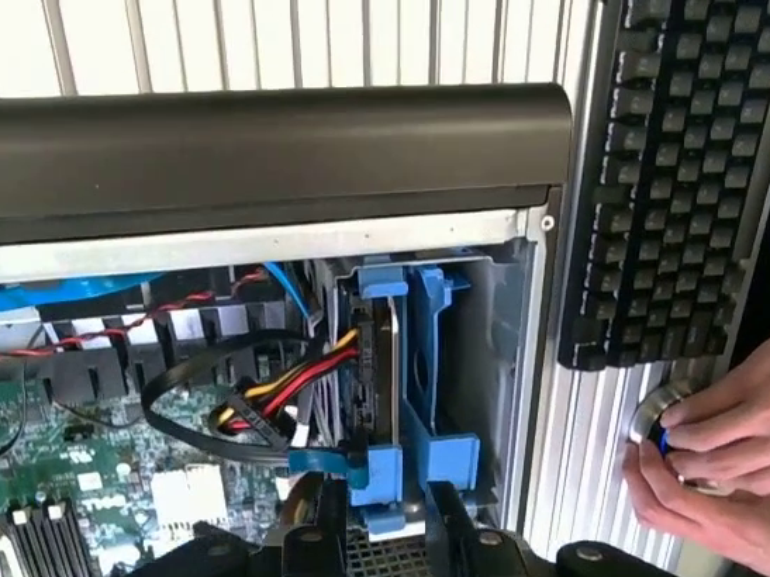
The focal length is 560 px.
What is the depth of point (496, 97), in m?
0.17
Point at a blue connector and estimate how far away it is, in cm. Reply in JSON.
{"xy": [317, 458], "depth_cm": 17.3}
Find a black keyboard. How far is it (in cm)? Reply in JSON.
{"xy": [677, 185], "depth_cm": 34.2}
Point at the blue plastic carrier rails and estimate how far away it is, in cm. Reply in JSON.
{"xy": [451, 460], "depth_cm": 23.3}
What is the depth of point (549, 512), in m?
0.47
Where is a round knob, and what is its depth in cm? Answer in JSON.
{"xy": [663, 415], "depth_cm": 43.6}
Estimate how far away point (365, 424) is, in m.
0.22
